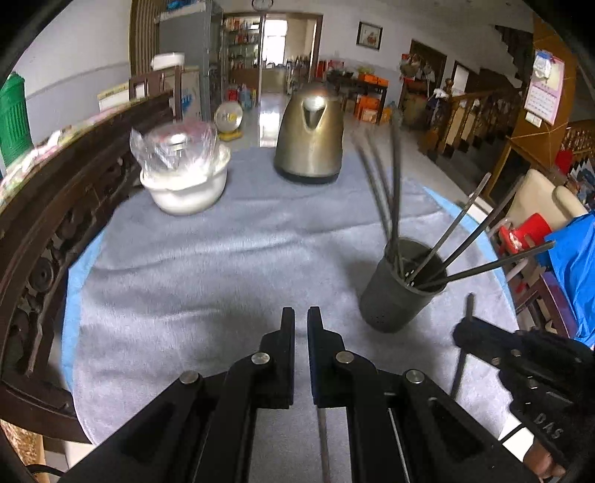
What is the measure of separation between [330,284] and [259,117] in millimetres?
3358

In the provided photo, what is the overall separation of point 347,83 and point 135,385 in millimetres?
4361

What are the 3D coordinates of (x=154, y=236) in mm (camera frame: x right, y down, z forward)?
(-249, -32, 342)

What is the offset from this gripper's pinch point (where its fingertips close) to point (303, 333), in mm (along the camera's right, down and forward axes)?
(8, 58, 130)

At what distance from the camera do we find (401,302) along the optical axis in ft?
0.71

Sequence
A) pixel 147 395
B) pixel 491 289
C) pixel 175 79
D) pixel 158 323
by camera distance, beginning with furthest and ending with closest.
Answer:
pixel 175 79 > pixel 491 289 > pixel 158 323 > pixel 147 395

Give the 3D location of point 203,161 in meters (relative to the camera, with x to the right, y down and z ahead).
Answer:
(-0.152, -0.152, 0.329)

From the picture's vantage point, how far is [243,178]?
48.9 cm

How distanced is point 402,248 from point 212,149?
1.083 feet

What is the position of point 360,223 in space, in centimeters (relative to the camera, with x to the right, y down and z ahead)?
(11.9, -5.9, 41.0)

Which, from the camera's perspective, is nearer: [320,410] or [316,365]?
[316,365]

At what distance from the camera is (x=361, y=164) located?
0.59 metres

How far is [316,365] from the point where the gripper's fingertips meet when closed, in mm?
56

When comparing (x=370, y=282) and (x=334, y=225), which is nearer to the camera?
(x=370, y=282)

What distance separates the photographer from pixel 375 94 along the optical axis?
3107 mm

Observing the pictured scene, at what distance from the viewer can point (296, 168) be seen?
0.46 meters

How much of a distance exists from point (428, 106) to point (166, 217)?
3.19 metres

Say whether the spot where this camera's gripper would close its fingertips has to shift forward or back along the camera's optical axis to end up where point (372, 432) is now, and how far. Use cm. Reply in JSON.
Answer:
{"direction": "back", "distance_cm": 8.7}

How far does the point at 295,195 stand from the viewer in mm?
454

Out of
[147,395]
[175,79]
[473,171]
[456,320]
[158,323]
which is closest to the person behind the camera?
[147,395]

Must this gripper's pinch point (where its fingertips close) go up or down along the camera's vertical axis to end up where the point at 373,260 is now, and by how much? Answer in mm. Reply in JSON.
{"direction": "up", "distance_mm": 27}

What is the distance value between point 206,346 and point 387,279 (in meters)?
0.21

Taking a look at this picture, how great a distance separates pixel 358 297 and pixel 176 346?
244 millimetres

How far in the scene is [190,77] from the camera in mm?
1468

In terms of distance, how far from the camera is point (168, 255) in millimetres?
320

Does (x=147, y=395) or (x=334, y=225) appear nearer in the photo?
(x=147, y=395)

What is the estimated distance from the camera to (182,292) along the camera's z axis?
0.918 feet
